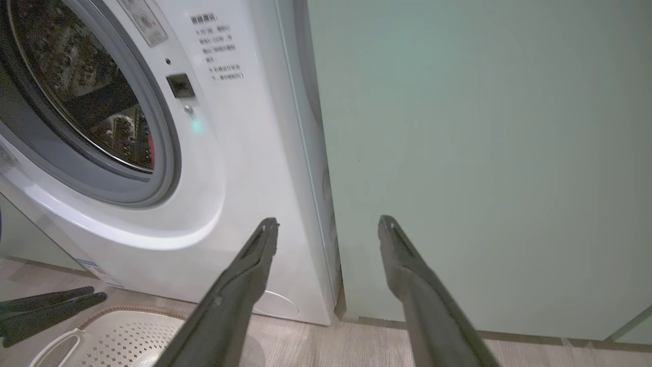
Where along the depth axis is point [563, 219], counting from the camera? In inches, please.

about 9.3 inches

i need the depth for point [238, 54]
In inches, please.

about 7.4 inches

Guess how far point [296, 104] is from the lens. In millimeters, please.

about 227 millimeters

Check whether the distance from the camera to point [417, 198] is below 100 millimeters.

no

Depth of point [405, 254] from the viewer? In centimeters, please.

about 8.3 centimeters

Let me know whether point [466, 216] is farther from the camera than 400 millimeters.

no

